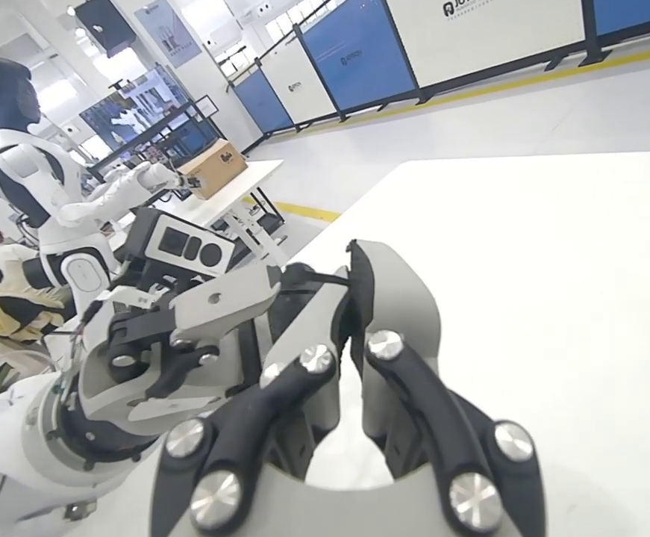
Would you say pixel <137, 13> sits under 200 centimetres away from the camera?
no
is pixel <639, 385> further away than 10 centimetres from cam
yes
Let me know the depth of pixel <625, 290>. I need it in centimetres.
approx. 26.1 centimetres
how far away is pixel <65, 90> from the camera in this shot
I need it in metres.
approx. 4.461 metres
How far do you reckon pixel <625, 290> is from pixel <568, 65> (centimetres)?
approx. 256.8 centimetres
